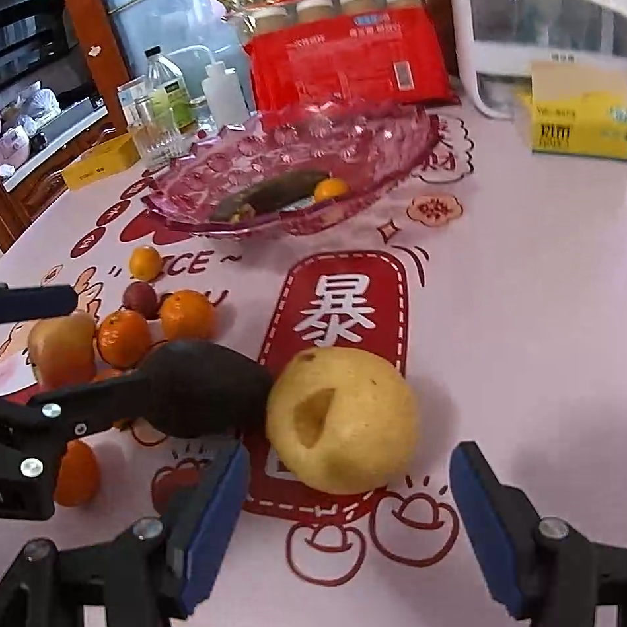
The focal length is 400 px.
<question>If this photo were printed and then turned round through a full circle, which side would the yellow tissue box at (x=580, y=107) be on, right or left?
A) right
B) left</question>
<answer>A</answer>
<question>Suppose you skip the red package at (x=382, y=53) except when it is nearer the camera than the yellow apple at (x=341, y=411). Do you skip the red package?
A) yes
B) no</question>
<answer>A</answer>
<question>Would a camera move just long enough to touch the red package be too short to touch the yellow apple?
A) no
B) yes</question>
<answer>A</answer>
